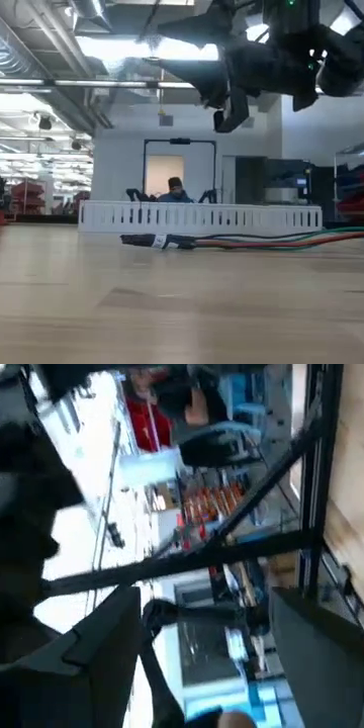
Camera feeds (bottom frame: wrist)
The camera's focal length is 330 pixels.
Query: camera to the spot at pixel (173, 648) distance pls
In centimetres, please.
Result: 367.3 centimetres
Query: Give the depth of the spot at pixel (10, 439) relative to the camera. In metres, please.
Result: 0.274 metres
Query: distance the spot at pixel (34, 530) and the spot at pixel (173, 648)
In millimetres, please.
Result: 3634 millimetres
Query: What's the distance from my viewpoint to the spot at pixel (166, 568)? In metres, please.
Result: 0.621 metres
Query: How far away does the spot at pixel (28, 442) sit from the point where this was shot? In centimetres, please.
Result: 28.0 centimetres
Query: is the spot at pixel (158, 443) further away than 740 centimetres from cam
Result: No
